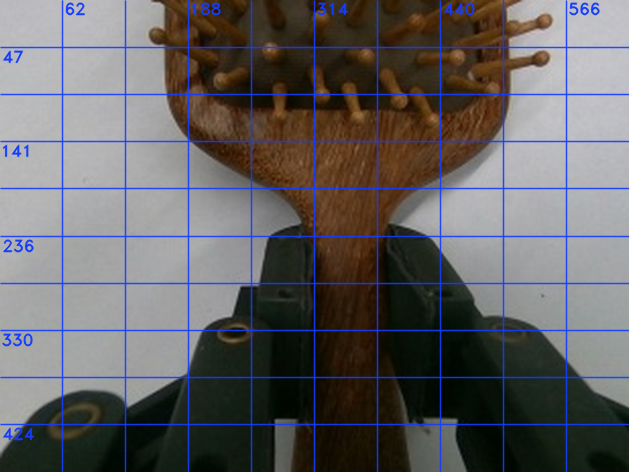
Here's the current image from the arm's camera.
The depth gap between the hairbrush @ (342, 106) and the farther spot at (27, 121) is 0.037 meters.
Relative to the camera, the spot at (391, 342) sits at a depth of 0.086 meters.
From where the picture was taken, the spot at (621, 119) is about 0.115 meters away.
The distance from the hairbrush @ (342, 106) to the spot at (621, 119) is 0.077 meters.
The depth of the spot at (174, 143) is 0.122 meters.
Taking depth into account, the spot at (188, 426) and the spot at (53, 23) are 0.134 meters apart.
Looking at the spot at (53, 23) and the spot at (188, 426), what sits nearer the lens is the spot at (188, 426).
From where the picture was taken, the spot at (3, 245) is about 0.121 meters away.
